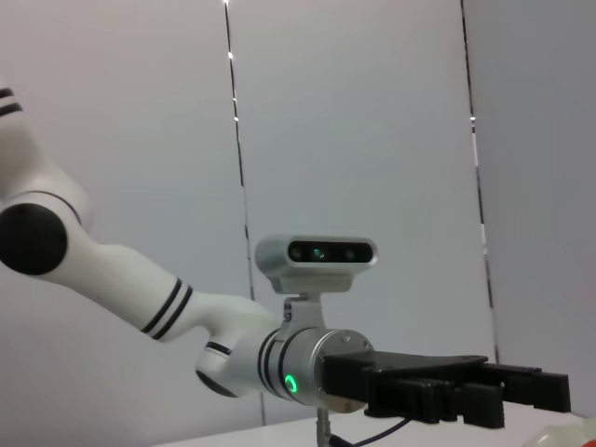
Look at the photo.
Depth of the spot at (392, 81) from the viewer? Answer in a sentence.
It's roughly 94.7 cm from the lens.
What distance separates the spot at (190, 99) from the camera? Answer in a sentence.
The depth is 87.8 cm.
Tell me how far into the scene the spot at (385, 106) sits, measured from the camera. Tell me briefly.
Estimated at 94.3 cm.
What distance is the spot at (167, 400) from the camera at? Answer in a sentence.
It's about 84.9 cm away.
